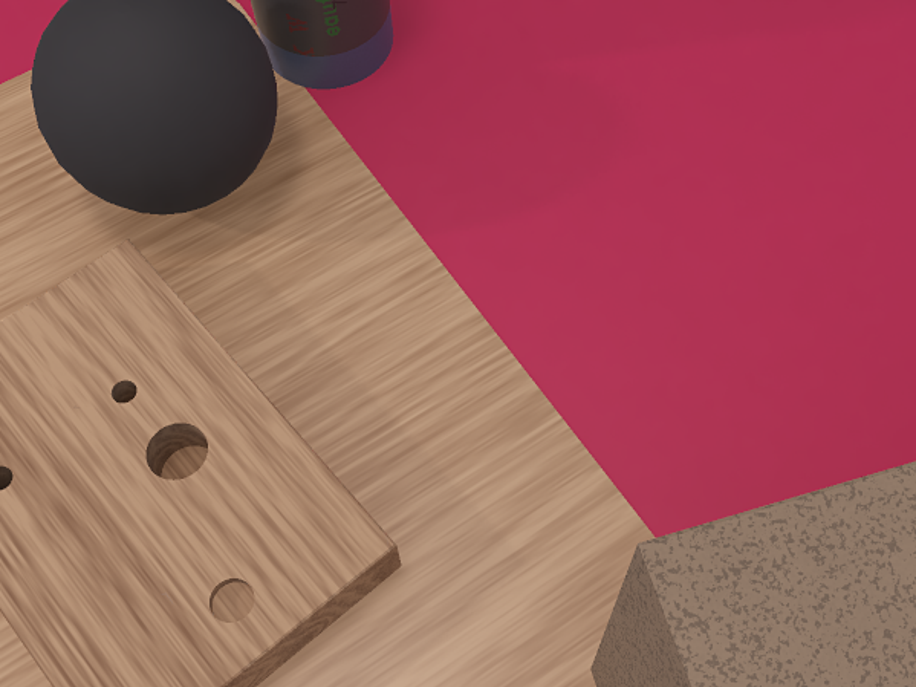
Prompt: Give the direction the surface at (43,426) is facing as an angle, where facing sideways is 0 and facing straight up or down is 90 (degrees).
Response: 90°.

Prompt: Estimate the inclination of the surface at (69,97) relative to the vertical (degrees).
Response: 41°.

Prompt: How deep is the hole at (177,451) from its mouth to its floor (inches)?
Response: 0.6 inches.

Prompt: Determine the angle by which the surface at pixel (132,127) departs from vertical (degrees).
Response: 37°.

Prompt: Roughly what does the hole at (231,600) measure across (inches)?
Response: 0.4 inches.

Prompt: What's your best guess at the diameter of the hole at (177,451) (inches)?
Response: 0.6 inches.

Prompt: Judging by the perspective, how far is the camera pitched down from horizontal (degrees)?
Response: 62°.

